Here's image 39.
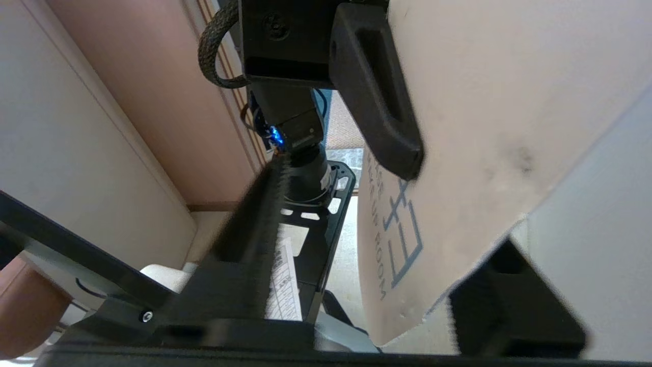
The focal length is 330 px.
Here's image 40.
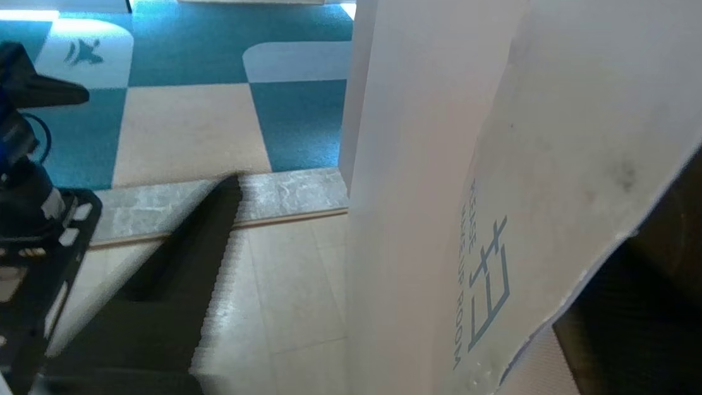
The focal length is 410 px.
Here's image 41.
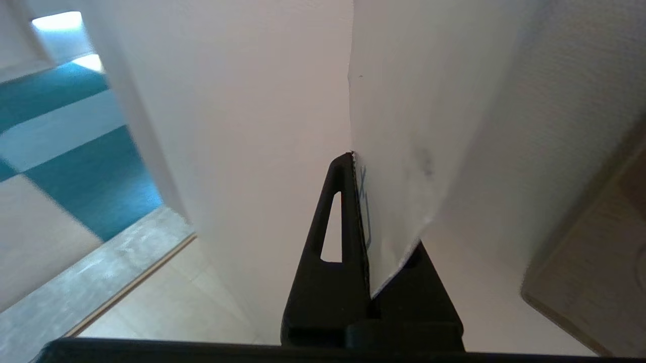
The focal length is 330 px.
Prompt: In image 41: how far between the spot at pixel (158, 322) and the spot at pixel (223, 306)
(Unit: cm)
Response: 19.6

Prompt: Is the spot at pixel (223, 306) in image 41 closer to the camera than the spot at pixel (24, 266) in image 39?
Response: No.

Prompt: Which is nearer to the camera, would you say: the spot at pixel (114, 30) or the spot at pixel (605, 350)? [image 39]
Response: spot at pixel (605, 350)

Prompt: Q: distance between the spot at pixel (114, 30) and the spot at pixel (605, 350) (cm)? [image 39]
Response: 111.0

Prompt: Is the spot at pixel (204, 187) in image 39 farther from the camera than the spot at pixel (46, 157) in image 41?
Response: No.

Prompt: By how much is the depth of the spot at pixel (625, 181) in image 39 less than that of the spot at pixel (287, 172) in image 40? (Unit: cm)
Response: 99.8

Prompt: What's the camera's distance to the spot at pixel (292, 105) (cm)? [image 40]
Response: 187.3

